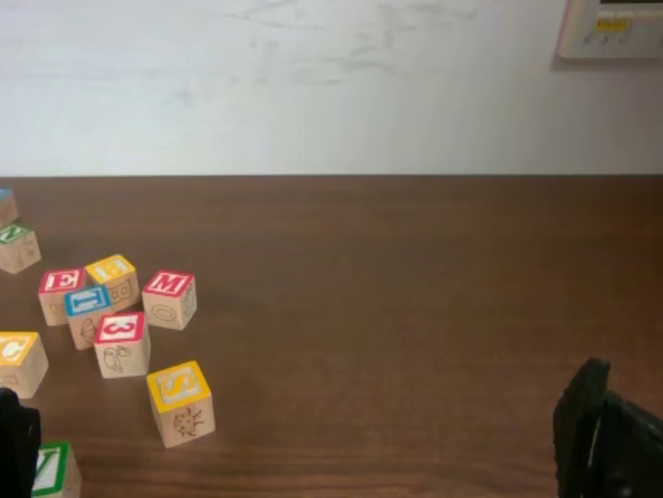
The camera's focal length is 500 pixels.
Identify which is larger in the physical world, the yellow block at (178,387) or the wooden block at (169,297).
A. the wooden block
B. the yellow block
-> A
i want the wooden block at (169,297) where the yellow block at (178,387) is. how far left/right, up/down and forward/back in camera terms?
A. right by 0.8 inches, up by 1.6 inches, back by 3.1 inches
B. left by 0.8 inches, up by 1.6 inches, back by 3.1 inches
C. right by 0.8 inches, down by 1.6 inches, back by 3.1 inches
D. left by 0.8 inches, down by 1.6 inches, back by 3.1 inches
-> C
